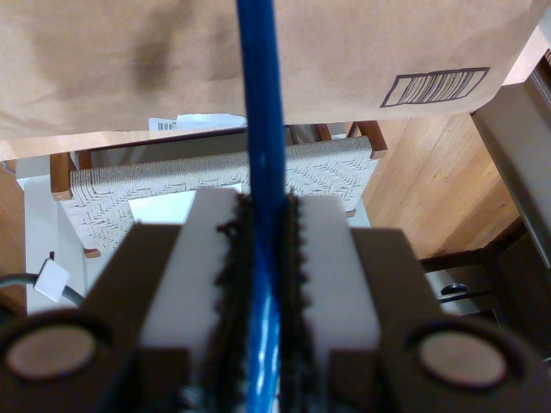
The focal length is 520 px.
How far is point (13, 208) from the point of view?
192.8 centimetres

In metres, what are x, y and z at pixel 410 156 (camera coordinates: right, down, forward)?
(0.512, -0.194, 2.094)

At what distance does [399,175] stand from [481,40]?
1.89 m

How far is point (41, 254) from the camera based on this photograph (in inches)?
60.58

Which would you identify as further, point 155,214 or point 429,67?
point 155,214

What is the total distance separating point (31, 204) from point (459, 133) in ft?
5.03

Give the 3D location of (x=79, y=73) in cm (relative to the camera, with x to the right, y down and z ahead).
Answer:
(-11.9, -7.7, 31.1)

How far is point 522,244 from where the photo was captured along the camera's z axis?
3.10 metres

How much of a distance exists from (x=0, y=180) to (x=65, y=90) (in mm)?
1671

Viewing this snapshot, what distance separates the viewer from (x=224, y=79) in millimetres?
338

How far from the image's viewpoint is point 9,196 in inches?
73.47

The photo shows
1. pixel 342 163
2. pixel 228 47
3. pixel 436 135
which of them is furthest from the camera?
pixel 436 135

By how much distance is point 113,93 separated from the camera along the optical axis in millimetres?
330

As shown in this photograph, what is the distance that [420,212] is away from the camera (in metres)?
2.57

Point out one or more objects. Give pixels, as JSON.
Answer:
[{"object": "blue cable", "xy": [261, 130]}]

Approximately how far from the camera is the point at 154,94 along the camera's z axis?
13.34 inches

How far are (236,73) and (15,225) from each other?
196.6 cm

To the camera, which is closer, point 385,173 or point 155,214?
point 155,214
